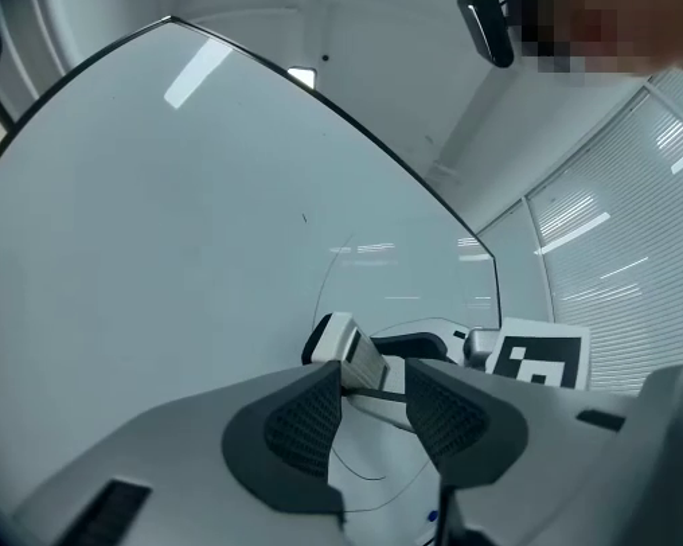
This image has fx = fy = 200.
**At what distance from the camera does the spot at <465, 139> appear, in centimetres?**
169.6 cm

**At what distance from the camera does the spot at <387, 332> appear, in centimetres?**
21.5 cm

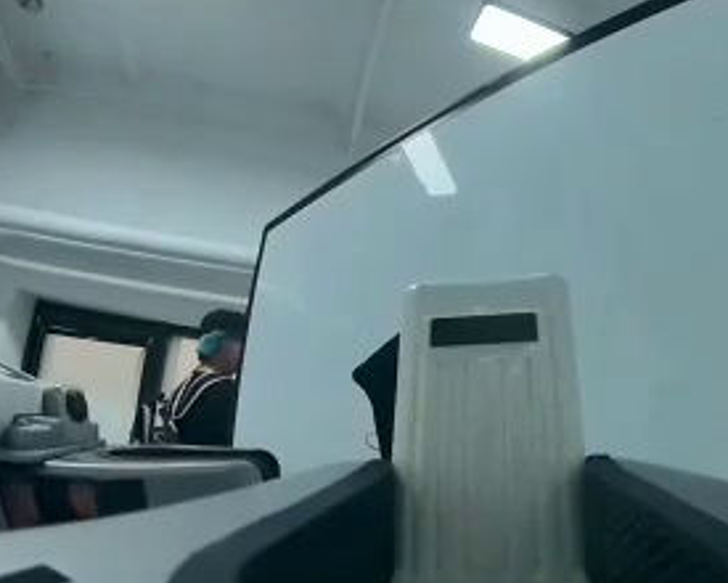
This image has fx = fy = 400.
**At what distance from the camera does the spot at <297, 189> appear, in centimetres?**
251.0 cm

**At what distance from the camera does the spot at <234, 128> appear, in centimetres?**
255.1 cm

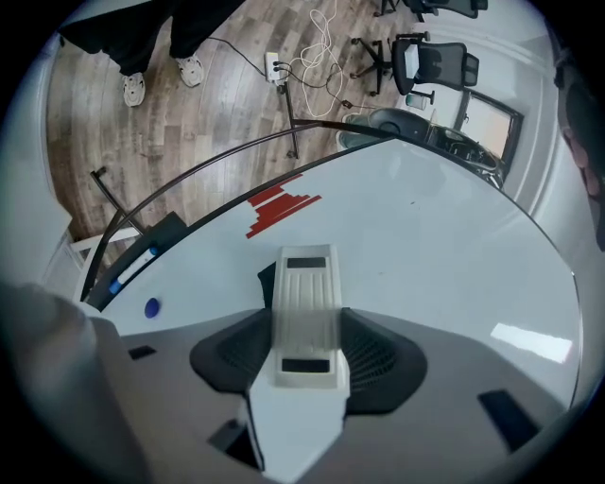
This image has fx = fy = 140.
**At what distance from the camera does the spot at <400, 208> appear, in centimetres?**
19.0 cm

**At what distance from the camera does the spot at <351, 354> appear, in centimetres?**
7.4 cm

